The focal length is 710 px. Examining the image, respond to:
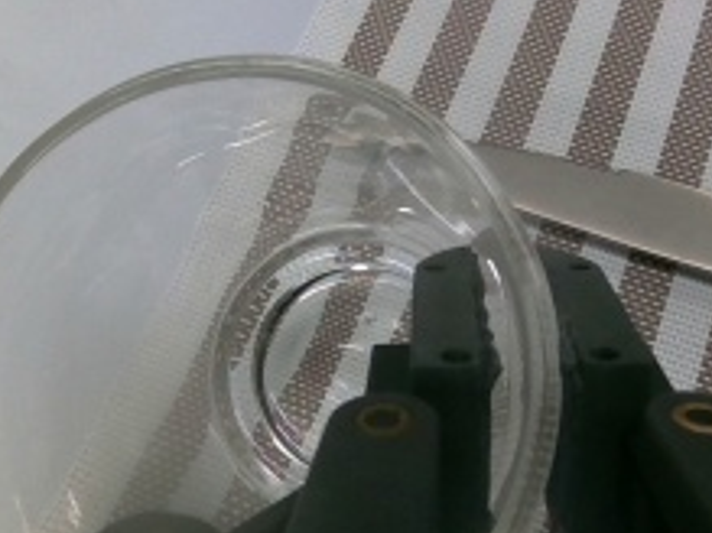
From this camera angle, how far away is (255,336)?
0.175 m

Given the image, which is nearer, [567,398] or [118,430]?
[567,398]

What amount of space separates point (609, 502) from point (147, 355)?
13.0 cm

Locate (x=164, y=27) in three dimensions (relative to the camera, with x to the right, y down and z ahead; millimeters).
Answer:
(-56, -71, 216)

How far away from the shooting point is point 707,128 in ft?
0.564

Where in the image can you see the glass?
(125,281)

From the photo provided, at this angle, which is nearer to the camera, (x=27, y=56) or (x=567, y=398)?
(x=567, y=398)

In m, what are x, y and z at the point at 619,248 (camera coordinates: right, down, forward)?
(0.064, -0.004, 0.166)

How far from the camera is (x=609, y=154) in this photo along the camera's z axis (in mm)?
174

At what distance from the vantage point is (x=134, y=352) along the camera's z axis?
0.182 metres

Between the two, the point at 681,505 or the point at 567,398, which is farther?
the point at 567,398

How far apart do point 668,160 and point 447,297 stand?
0.106 meters

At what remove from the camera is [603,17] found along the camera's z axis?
189mm

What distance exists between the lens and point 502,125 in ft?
0.602

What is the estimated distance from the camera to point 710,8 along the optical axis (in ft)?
0.602

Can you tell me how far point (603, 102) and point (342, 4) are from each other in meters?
0.081

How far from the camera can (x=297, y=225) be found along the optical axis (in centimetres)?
18.0

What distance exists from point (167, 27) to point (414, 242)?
104 millimetres
